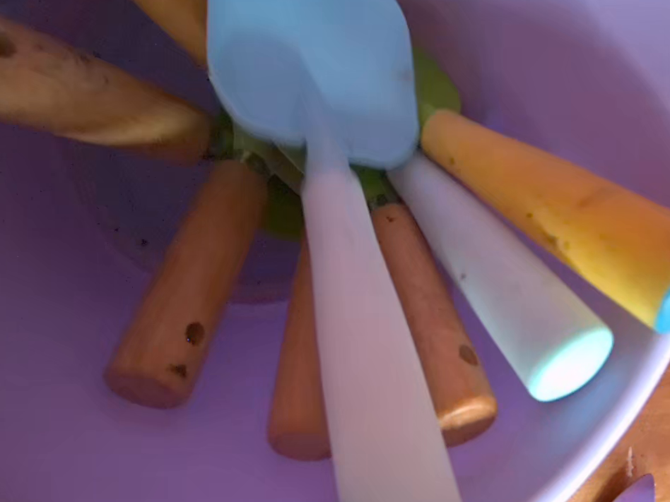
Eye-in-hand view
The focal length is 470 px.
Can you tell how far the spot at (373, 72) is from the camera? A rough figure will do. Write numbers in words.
Five inches

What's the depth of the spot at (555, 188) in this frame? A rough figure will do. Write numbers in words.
Four inches

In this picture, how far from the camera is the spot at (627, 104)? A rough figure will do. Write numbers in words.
Five inches

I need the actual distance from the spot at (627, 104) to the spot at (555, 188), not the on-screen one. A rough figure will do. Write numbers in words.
Two inches

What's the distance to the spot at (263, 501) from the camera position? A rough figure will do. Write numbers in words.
Five inches

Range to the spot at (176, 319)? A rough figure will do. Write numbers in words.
Six inches

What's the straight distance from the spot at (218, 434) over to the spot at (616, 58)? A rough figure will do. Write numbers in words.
Six inches

